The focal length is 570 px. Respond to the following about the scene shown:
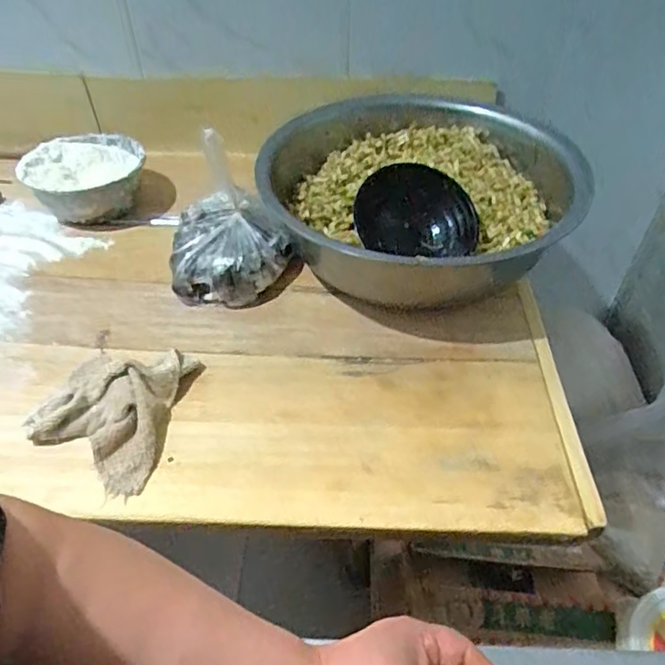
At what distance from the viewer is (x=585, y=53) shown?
4.017 ft

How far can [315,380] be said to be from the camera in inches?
31.33

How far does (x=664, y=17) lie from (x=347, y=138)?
2.274ft

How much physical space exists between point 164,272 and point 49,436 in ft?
1.11

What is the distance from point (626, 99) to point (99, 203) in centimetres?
113.6

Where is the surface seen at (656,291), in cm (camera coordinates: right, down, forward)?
(79.6, -10.2, 139.9)

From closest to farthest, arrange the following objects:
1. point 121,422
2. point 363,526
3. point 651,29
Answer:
point 363,526
point 121,422
point 651,29

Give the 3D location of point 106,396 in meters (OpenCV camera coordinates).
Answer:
(-0.296, 0.084, 0.746)

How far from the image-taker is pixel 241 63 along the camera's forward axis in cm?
108.0

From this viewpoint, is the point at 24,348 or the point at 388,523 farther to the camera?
the point at 24,348

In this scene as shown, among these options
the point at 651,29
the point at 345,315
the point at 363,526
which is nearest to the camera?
the point at 363,526

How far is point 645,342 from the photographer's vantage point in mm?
1502

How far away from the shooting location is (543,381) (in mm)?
767

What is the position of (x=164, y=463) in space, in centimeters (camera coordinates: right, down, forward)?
(-20.6, 16.0, 69.8)

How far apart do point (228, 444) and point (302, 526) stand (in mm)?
146

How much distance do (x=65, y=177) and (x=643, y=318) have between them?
1.38m

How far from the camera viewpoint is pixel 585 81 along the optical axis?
1270 mm

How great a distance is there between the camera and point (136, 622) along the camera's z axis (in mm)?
296

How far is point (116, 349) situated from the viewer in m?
0.87

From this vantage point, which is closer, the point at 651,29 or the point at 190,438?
the point at 190,438

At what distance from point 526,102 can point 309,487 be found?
1076 mm

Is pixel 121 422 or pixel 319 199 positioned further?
pixel 319 199

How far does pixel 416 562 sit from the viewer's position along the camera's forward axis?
96.4 cm
